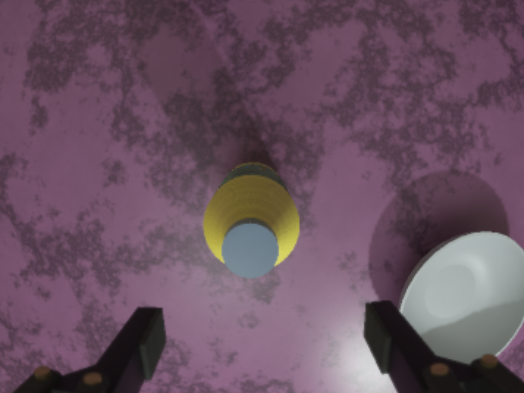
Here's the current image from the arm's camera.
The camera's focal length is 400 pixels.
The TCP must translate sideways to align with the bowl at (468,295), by 24 centimeters to the right.
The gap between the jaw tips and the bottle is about 7 centimeters.
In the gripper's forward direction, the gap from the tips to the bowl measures 25 centimeters.
